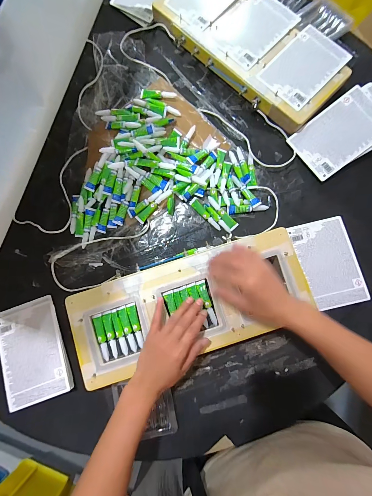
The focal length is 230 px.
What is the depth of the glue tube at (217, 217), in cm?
47.1
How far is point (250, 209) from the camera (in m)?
0.465
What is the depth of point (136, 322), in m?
0.418
